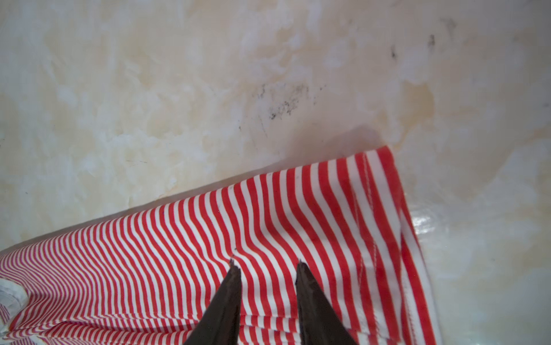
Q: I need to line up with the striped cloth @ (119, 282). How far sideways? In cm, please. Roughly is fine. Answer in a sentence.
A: I need to move sideways to line up with the striped cloth, and the move is 14 centimetres to the left.
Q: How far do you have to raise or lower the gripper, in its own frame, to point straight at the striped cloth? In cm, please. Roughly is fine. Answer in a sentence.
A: The gripper-frame vertical offset from the gripper line to the striped cloth comes out to 9 centimetres down.
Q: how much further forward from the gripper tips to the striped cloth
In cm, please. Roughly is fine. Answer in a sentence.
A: Looking down the gripper's axis, the fingertips are behind the striped cloth by 6 centimetres.
